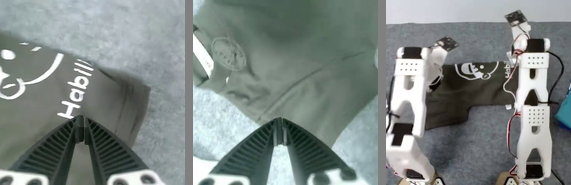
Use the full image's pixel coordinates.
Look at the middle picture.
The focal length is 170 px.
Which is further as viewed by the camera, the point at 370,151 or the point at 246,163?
the point at 370,151

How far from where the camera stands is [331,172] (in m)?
0.075

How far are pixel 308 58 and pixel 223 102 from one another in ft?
0.379

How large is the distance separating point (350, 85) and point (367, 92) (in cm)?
2.2

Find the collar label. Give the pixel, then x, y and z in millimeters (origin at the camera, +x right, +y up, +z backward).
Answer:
[198, 50], at (-88, 42, -179)

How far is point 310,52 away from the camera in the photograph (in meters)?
0.187

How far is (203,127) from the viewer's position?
0.229 m

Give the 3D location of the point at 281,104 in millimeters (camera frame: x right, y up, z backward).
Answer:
(-4, -15, -202)

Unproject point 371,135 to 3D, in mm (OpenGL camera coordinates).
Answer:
(107, -54, -215)

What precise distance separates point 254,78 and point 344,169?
0.135 metres

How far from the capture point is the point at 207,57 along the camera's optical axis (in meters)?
0.181

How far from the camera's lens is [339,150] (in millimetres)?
225

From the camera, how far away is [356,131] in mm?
215

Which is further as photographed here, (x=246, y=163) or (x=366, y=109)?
(x=366, y=109)

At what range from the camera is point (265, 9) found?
0.581 ft

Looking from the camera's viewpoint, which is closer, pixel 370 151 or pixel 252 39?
pixel 252 39

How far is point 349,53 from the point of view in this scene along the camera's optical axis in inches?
7.26

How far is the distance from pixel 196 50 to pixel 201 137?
118mm
